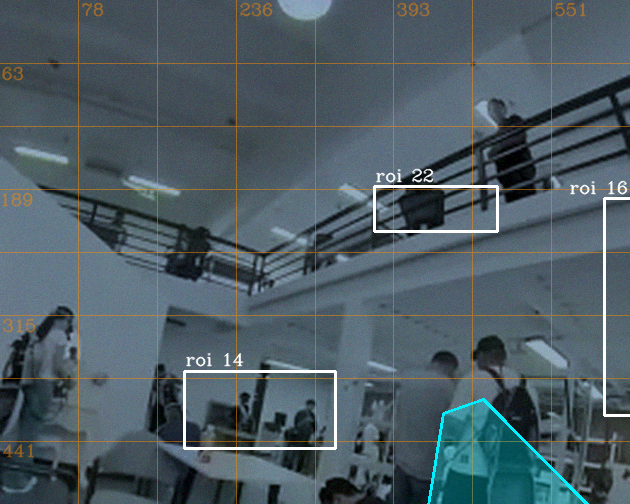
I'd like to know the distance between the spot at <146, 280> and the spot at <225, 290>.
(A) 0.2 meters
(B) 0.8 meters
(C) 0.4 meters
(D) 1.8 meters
D
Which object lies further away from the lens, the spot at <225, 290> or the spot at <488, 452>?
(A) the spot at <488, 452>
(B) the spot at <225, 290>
B
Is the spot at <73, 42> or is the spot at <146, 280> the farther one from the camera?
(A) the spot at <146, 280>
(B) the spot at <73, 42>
B
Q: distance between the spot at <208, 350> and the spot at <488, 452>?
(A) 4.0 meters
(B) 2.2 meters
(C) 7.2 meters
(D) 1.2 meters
A
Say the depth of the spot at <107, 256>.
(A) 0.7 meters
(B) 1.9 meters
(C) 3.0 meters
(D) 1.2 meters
C
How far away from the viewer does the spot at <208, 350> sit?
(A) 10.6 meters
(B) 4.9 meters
B
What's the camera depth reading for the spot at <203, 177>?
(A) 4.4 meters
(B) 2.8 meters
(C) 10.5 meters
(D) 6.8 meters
D
